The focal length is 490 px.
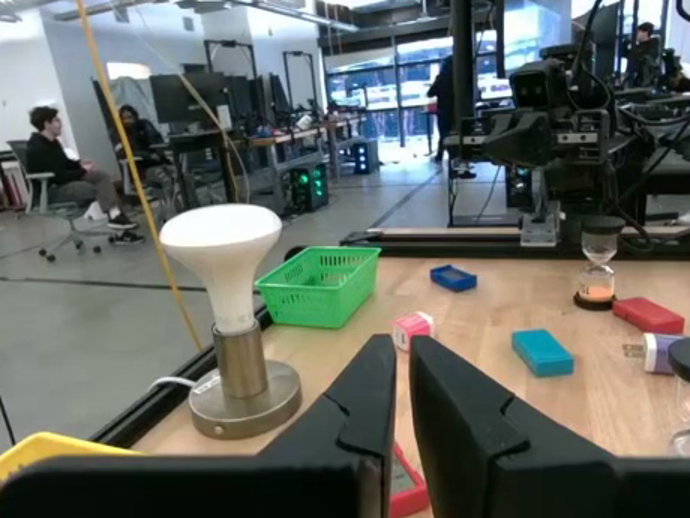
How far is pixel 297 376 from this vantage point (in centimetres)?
44.2

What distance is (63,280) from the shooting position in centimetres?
369.9

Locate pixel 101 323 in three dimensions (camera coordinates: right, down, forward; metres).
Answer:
(-1.401, 0.372, 2.801)

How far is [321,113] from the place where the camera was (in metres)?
4.766

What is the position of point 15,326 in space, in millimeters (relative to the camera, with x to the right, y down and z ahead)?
(-1958, 403, 2894)

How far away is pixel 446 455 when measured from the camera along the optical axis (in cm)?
7.7

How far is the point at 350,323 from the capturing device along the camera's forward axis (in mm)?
575

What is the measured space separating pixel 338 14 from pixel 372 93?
2.646 ft

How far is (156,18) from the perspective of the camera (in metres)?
4.599

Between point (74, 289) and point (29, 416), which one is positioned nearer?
point (29, 416)

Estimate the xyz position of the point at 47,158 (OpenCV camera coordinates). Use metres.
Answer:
(-2.422, -0.817, 3.981)

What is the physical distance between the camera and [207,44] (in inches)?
179.88

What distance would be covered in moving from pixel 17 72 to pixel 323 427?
588.2cm

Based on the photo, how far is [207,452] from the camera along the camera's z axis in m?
0.380

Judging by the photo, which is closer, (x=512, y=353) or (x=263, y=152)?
(x=512, y=353)

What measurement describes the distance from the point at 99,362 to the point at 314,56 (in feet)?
11.559

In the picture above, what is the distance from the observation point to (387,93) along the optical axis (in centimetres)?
470.2

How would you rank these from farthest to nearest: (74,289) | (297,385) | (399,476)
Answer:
(74,289) → (297,385) → (399,476)

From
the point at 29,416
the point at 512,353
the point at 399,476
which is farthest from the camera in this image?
the point at 29,416

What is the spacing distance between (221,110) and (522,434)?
437.6 centimetres

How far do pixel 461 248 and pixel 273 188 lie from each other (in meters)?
3.769

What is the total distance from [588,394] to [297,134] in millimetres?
4200

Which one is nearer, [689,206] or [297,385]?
[297,385]
